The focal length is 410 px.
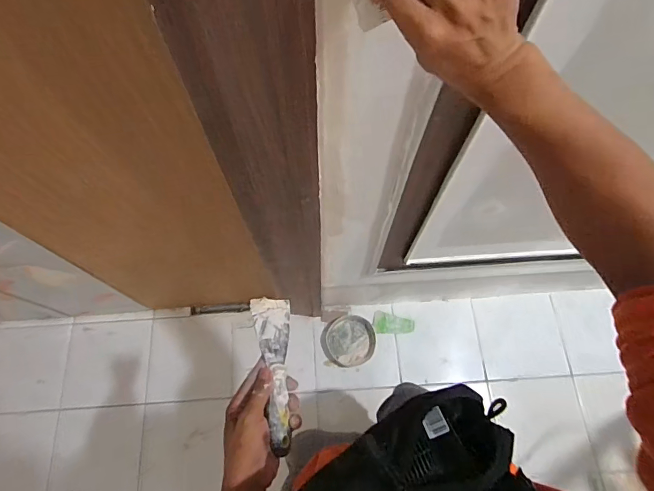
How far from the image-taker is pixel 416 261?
1.102 meters

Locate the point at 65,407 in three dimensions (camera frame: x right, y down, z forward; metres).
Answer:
(-0.980, 0.606, 1.521)

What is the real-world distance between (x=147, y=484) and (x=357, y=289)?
1.006 meters

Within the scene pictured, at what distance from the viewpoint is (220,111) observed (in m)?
0.503

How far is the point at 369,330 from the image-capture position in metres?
1.543

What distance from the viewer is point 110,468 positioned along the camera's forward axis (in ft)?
4.685

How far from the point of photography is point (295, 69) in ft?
1.408

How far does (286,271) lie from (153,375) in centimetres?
80.6

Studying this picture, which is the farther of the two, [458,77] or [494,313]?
[494,313]

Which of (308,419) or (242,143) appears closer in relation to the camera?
(242,143)

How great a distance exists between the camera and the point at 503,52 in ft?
1.091

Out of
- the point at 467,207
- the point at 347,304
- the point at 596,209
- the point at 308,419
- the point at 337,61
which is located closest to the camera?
the point at 596,209

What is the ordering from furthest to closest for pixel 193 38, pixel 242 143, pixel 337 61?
pixel 242 143, pixel 337 61, pixel 193 38

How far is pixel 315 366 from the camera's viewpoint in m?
1.506

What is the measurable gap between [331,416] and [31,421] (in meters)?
1.135

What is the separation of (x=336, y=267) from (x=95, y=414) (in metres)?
1.111

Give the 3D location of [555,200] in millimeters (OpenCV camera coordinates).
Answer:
(205, -40, 372)

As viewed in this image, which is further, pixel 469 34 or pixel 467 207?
pixel 467 207

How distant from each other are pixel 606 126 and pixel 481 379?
4.491ft

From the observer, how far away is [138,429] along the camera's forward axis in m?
1.463

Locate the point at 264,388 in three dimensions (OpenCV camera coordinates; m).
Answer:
(-0.077, 0.177, 0.506)

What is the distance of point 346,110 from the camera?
0.538 metres

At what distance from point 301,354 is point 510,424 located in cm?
76.6
